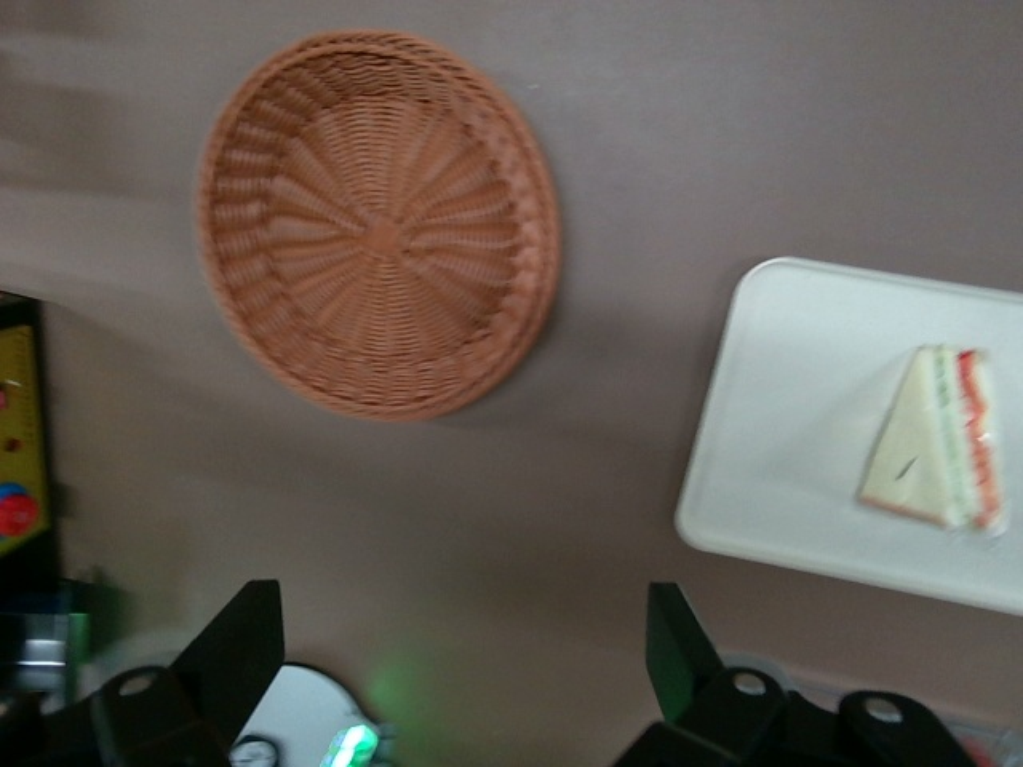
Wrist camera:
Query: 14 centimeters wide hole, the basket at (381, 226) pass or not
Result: no
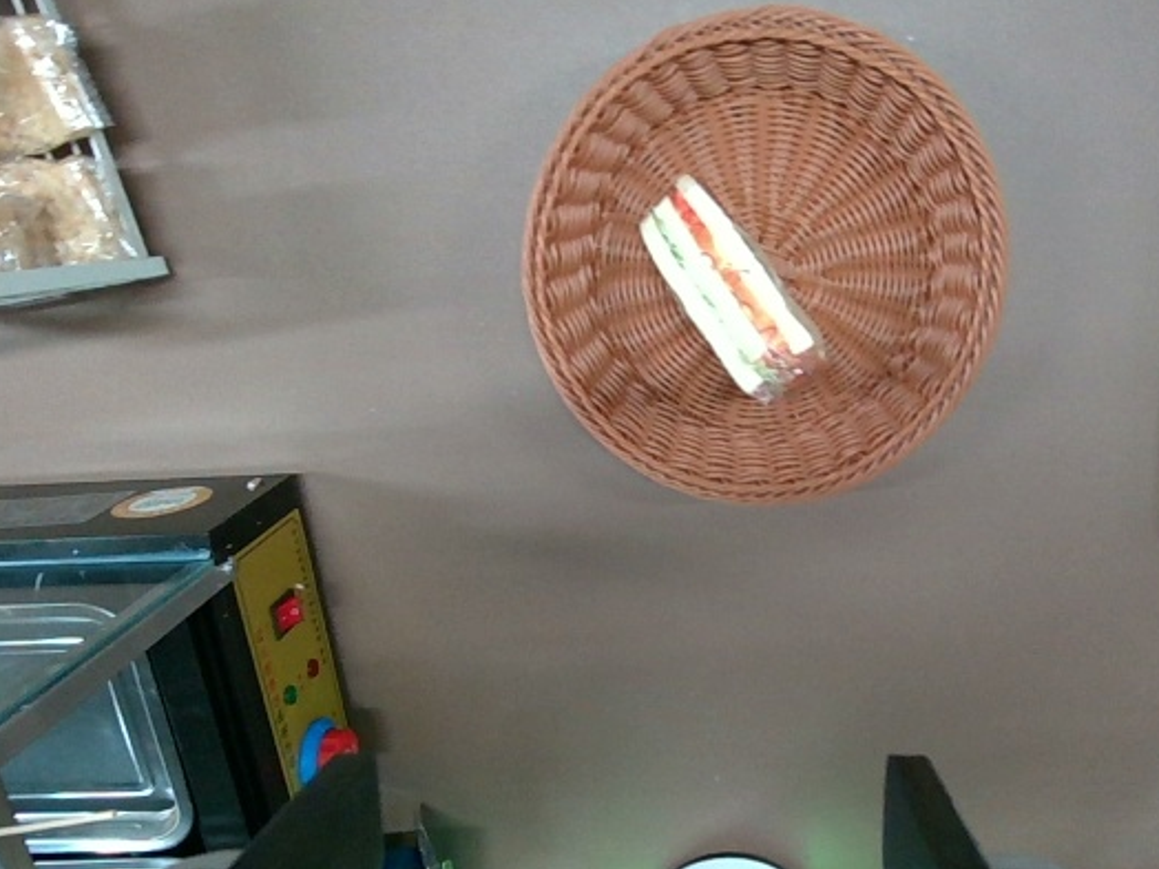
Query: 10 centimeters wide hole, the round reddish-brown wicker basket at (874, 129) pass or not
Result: no
